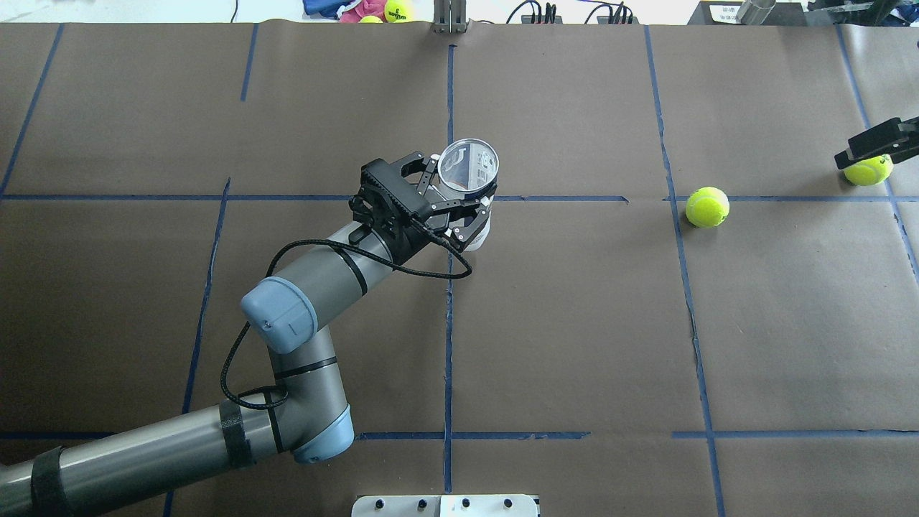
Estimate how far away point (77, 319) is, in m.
0.82
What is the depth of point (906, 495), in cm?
73.5
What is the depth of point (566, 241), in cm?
86.7
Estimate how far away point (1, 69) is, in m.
0.98
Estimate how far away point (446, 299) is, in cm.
82.9
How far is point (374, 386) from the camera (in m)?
0.78
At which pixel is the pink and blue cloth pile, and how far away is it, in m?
(342, 11), 1.158 m
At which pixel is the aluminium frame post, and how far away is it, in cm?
(449, 16), 99.1 cm
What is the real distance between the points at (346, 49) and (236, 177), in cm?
34.6
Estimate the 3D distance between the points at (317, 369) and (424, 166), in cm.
28.1
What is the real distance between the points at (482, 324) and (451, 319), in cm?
5.0
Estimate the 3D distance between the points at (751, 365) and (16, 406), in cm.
113.7
